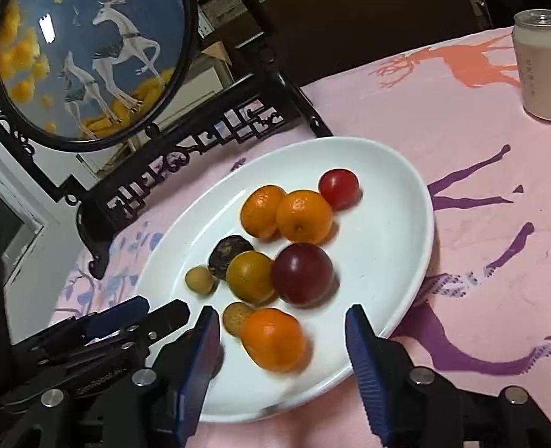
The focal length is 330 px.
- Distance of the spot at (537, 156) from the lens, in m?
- 0.189 metres
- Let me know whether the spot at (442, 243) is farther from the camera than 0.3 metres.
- no
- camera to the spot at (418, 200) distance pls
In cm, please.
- 19.1 centimetres
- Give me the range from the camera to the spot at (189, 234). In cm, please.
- 32.8 centimetres
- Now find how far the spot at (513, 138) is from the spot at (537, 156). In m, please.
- 0.031 metres
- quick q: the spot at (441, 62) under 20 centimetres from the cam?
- no
